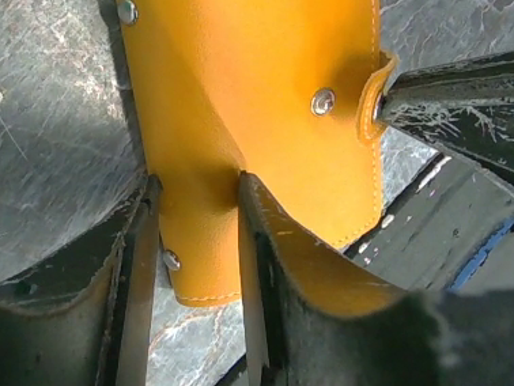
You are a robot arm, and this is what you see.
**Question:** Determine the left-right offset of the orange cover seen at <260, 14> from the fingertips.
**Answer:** It comes to 1.7 centimetres to the right.

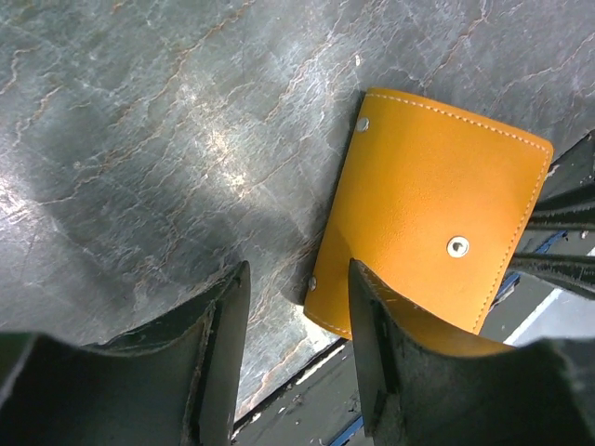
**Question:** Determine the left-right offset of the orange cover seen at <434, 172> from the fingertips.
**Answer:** It comes to 5.4 centimetres to the right.

